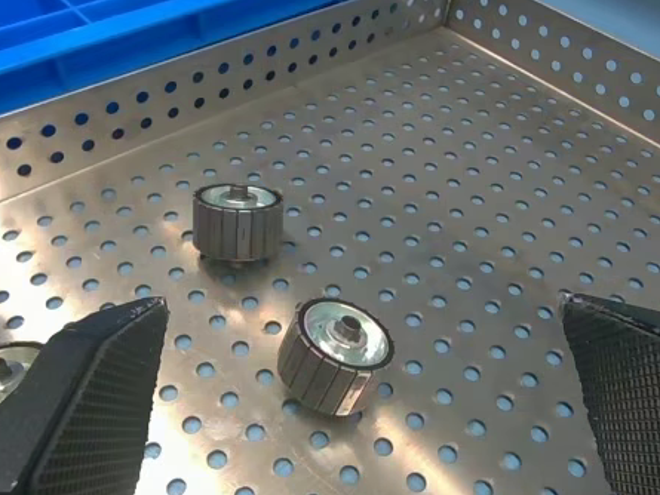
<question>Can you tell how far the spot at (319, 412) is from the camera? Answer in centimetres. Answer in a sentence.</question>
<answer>In this image, the depth of the spot at (319, 412) is roughly 21.3 centimetres.</answer>
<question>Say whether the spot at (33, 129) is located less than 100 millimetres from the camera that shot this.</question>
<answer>no</answer>
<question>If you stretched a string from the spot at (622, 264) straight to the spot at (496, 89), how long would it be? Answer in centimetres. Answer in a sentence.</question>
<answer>Taking depth into account, the spot at (622, 264) and the spot at (496, 89) are 14.9 centimetres apart.</answer>
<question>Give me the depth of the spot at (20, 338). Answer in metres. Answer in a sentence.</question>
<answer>The range from the camera to the spot at (20, 338) is 0.219 metres.</answer>
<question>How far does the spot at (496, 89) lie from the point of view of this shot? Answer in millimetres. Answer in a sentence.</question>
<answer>Relative to the camera, the spot at (496, 89) sits at a depth of 382 millimetres.</answer>
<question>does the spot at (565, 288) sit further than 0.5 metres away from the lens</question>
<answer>no</answer>
